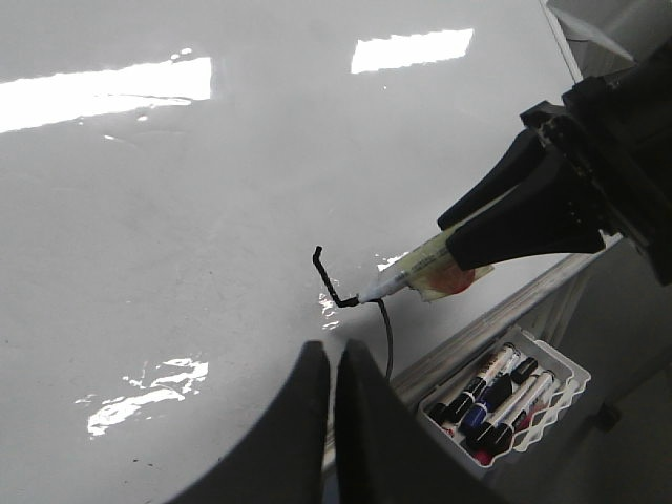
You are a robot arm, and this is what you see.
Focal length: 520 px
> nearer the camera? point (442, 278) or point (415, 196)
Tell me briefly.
Point (442, 278) is closer to the camera.
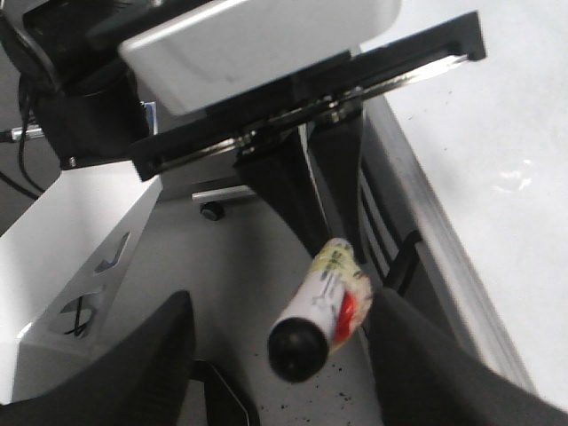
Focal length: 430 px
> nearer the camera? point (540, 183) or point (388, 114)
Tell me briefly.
Point (540, 183) is closer to the camera.
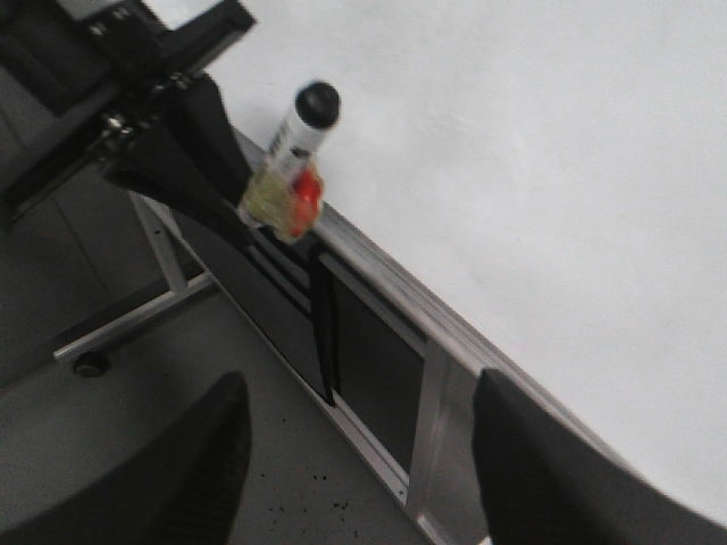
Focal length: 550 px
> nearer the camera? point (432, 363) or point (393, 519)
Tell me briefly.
Point (432, 363) is closer to the camera.
